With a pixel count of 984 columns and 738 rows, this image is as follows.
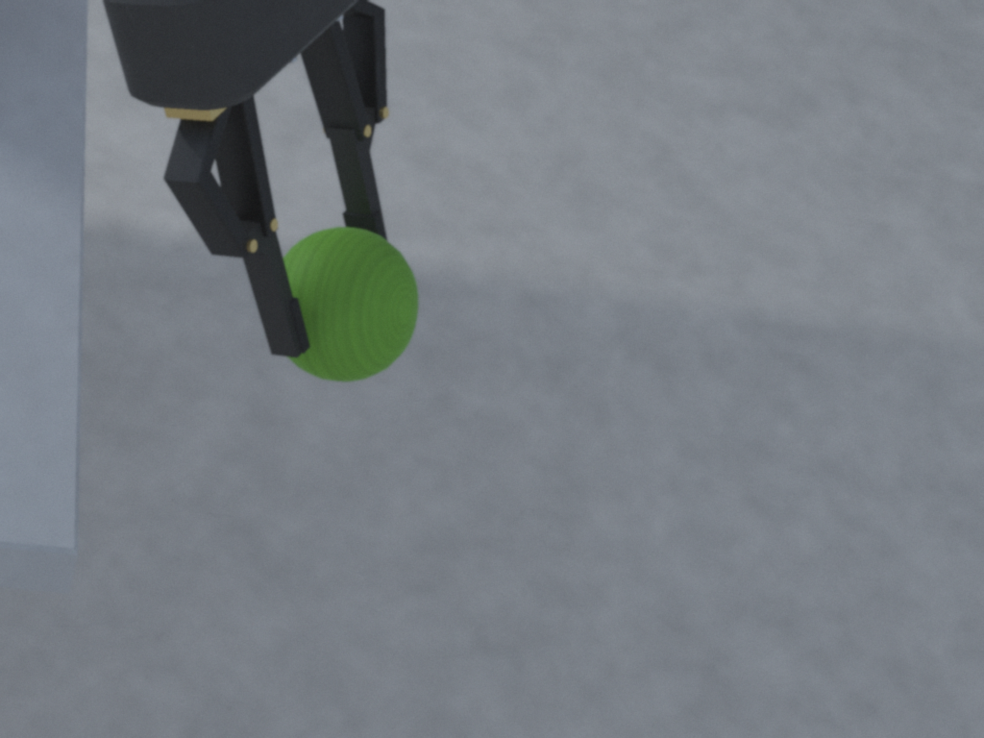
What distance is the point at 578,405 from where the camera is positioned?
214.4 cm

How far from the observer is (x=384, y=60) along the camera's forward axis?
856 mm

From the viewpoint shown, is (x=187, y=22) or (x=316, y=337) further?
(x=316, y=337)

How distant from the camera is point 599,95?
2552 mm

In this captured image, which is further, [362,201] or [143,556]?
[143,556]

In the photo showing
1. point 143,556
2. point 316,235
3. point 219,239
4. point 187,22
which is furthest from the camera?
point 143,556

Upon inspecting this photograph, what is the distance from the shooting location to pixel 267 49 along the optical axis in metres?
0.749

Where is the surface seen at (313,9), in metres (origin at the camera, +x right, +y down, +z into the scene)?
(-0.063, -0.126, 0.772)

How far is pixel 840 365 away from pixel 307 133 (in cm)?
61.4

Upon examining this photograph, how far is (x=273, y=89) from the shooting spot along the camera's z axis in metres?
2.383

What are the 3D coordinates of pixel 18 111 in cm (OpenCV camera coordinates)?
(-25.2, -13.7, 117.0)

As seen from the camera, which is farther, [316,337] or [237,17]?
[316,337]

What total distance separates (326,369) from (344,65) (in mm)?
115

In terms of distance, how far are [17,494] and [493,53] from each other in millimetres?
1649

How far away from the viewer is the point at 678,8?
2745 mm

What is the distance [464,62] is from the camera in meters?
2.524

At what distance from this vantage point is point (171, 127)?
2.285 metres

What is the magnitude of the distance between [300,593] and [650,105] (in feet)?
3.036

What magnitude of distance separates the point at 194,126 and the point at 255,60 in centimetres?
3.6

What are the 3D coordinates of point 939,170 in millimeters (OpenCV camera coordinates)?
(536, -238, 2638)

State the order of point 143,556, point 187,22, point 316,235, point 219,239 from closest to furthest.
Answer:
point 187,22, point 219,239, point 316,235, point 143,556

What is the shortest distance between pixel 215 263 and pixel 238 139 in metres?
1.380

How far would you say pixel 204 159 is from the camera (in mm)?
756
